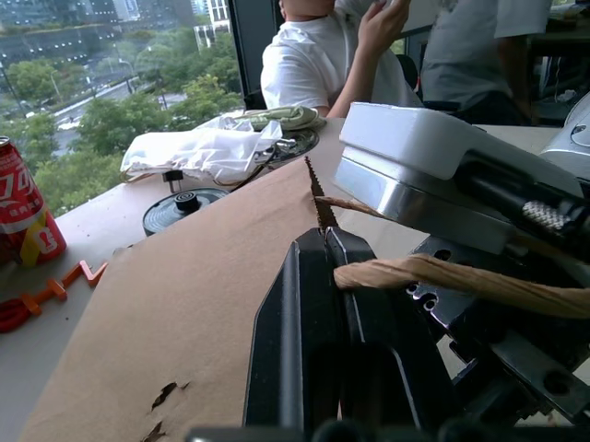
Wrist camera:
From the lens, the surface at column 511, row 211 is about 7.8 cm away.
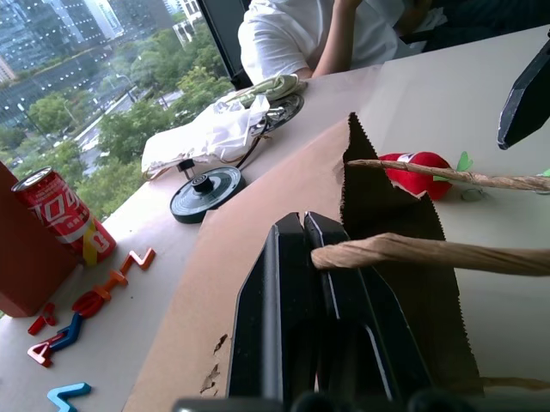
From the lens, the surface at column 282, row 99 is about 75.1 cm away.
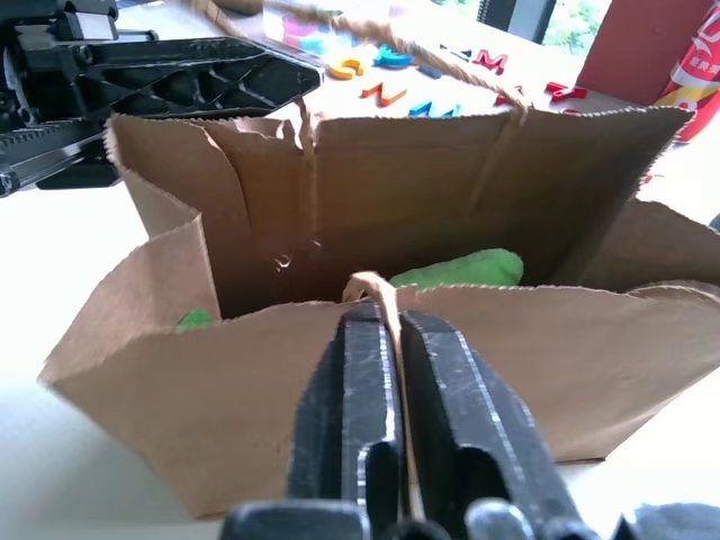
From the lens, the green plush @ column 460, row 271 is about 20.9 cm away.
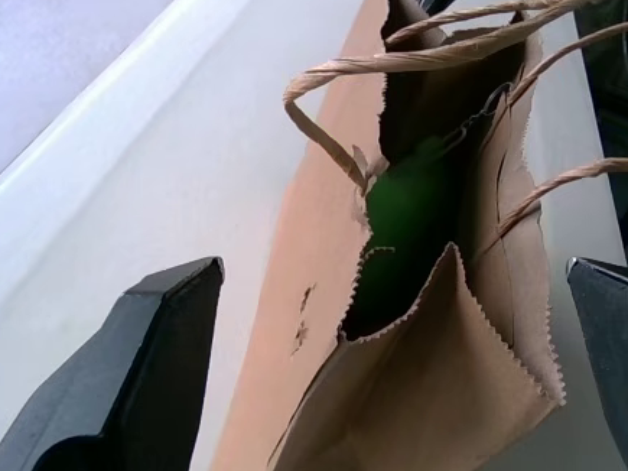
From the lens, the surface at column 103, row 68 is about 41.0 cm away.
